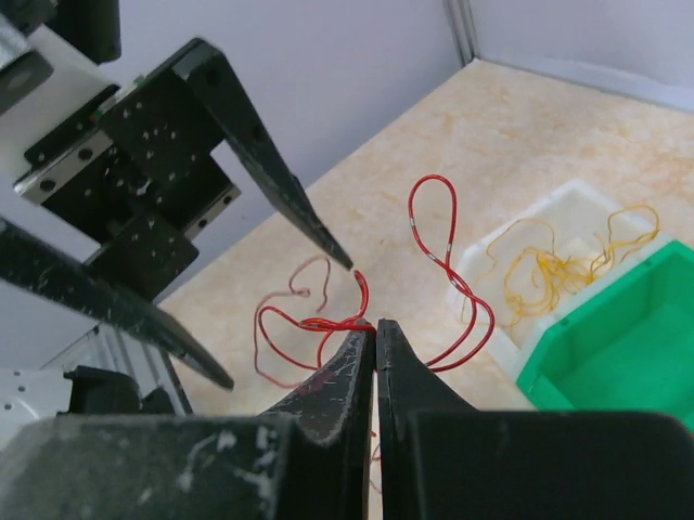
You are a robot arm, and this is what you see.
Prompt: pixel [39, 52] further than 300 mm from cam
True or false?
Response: false

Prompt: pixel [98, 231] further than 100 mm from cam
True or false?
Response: true

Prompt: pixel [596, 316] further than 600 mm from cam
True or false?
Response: false

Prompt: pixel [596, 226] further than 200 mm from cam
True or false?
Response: true

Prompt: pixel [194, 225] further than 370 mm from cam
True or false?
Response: false

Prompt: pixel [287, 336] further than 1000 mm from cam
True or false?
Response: false

